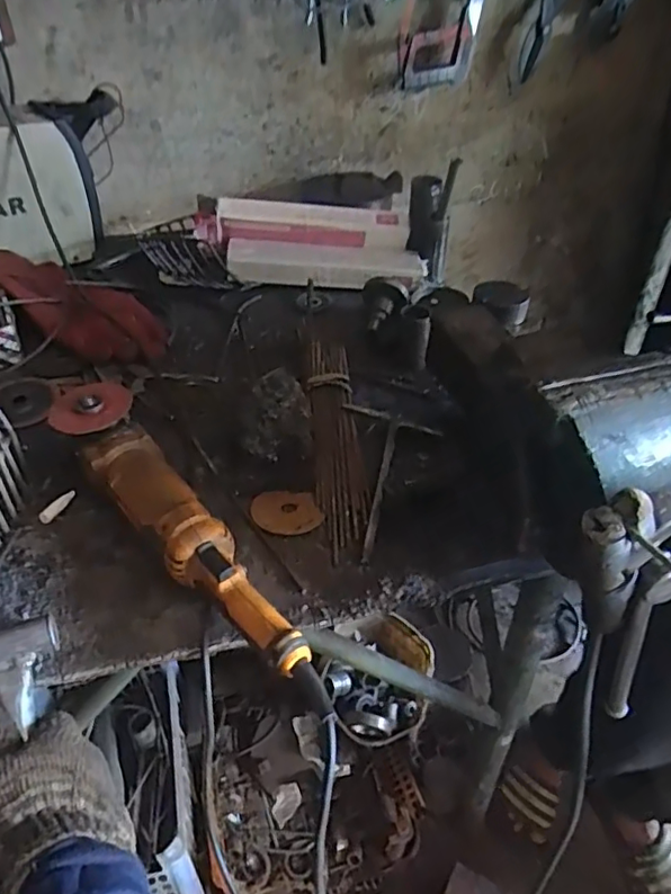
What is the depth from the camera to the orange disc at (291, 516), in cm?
64.4
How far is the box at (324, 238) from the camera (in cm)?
100.4
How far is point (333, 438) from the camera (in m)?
0.697
